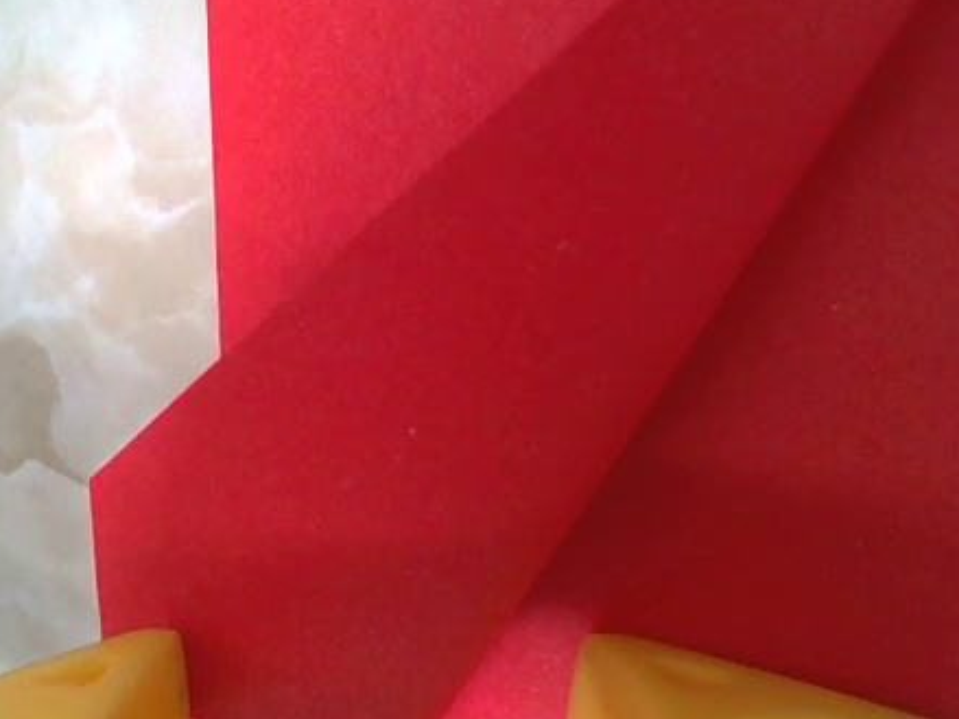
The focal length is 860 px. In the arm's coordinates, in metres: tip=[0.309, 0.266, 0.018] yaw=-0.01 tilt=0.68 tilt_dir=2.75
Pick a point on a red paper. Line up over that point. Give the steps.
Red paper: at (341, 512)
Going straight down, the gripper lands at: (409, 654)
Offset right in the image ~ -0.007 m
Offset up in the image ~ 0.016 m
Image right, in the arm's axes = (cos(yaw), sin(yaw)) = (cos(-0.01), sin(-0.01)) = (1.000, -0.010)
Image up, in the arm's axes = (-sin(yaw), cos(yaw)) = (0.010, 1.000)
Move = offset right * image right + offset up * image up = -0.007 * (1.000, -0.010) + 0.016 * (0.010, 1.000) = (-0.007, 0.016) m
Target = tip + move = (0.309, 0.266) + (-0.007, 0.016) = (0.302, 0.282) m
Distance to move = sqrt((-0.007)**2 + 0.016**2) = 0.017 m
Lined up to begin with (within 0.02 m)? 0.017 < 0.02, so yes
